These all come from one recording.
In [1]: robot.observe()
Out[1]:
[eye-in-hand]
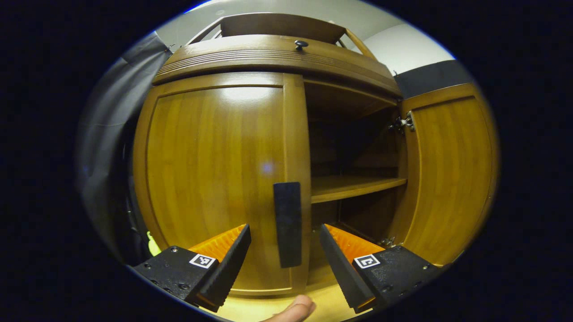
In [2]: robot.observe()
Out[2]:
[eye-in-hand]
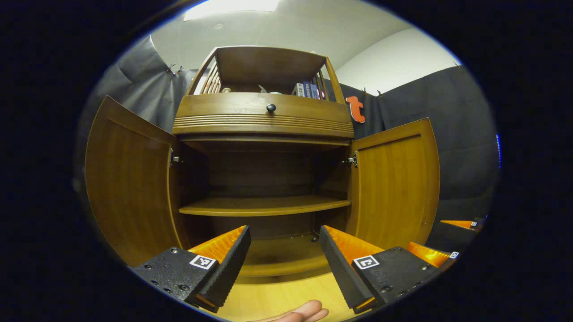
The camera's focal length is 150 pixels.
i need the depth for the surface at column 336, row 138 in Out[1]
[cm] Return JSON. {"answer_cm": 54.8}
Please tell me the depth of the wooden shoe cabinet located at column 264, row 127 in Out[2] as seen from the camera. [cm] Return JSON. {"answer_cm": 34.5}
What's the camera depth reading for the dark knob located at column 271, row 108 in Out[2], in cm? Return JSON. {"answer_cm": 34.2}
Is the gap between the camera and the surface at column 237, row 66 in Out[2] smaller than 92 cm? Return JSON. {"answer": true}
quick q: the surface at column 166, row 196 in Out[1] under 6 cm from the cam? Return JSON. {"answer": false}
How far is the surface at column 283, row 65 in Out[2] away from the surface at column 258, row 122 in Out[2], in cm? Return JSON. {"answer_cm": 51.6}
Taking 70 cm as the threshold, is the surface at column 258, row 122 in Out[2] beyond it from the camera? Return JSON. {"answer": false}
